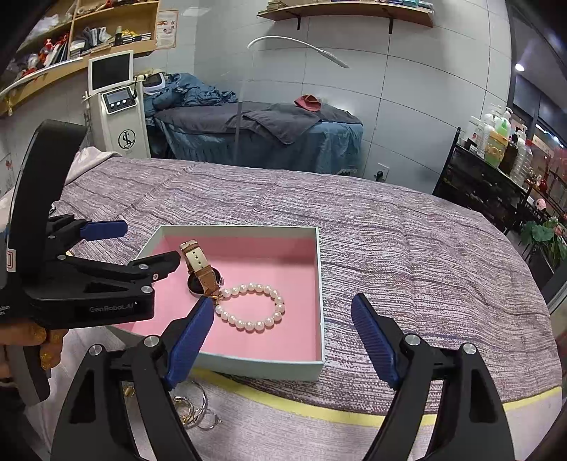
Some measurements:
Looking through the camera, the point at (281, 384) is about 15.1 cm away.
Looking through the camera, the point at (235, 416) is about 12.7 cm away.
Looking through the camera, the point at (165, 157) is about 153.2 cm away.
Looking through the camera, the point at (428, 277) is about 22.6 cm away.
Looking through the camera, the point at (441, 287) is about 21.2 cm away.
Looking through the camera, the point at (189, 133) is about 117.5 cm away.
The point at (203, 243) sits 25.6 cm from the camera.
